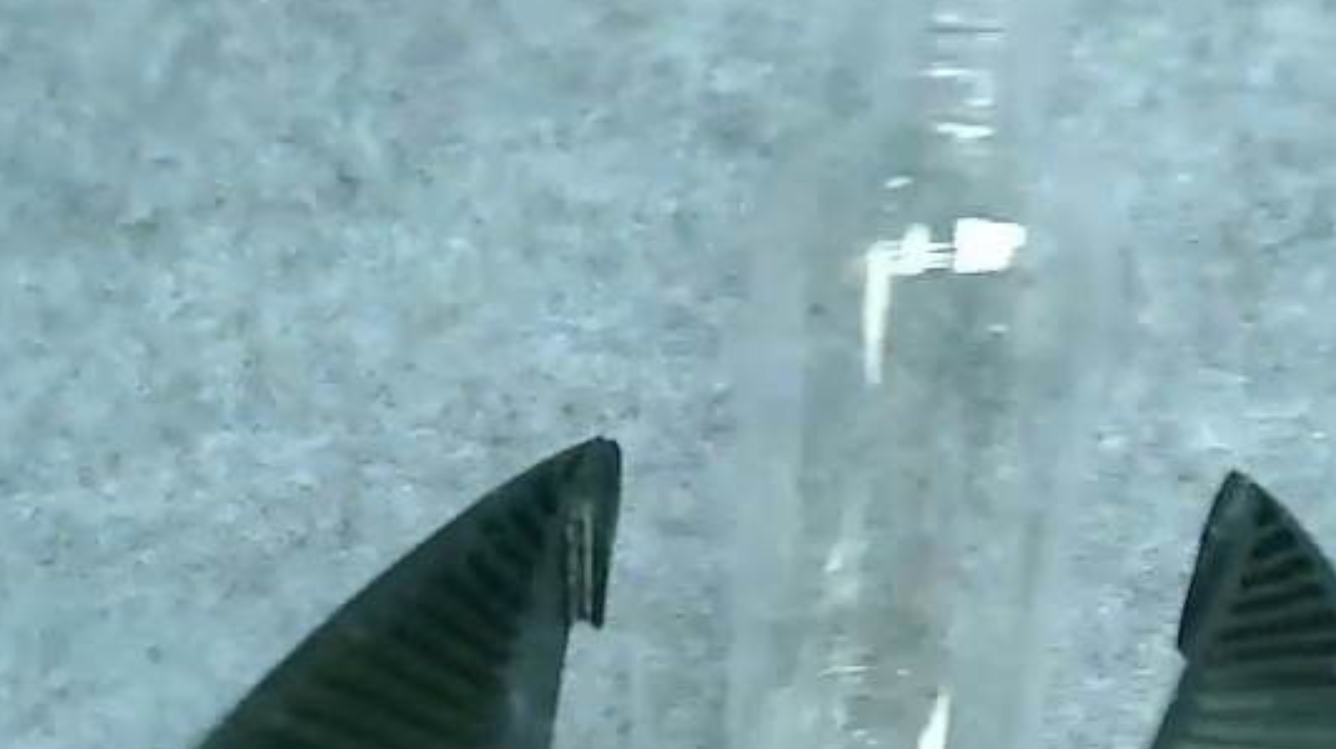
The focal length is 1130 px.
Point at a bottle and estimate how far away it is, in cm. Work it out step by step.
Position in the image: (916, 361)
Endpoints: (753, 410), (1067, 446)
Apparent size = √((1067 − 753)² + (446 − 410)²) = 316 px
True size ≈ 4.5 cm
Distance = focal length × true size ÷ apparent size = 1130 × 4.5 ÷ 316 = 16.1 cm
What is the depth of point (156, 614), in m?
0.175
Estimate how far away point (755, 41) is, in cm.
14.1
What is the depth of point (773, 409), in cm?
16.0
